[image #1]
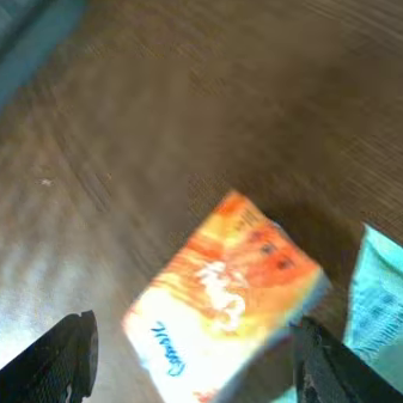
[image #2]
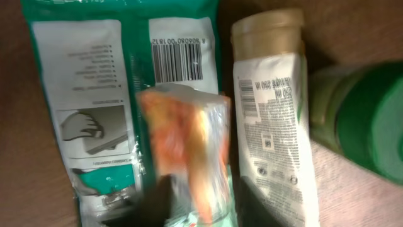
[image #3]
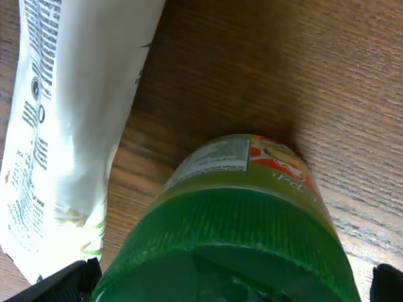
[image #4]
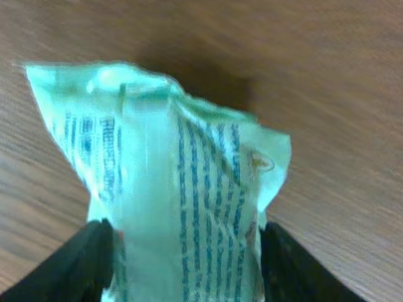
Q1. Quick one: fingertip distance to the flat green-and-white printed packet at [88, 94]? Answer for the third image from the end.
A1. Looks like 11.1 cm.

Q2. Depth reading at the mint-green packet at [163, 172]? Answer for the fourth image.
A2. Approximately 8.2 cm.

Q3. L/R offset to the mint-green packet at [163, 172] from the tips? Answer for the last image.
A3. Around 0.4 cm left.

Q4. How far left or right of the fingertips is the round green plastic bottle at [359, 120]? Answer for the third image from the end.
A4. Maybe 8.1 cm right.

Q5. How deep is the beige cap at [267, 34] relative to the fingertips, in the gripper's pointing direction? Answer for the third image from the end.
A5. About 6.0 cm, forward only.

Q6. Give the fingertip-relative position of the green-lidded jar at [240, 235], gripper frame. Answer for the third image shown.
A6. Estimate: 0.3 cm right, 3.5 cm up and 2.4 cm back.

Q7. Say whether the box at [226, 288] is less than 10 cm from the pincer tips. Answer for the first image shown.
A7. Yes.

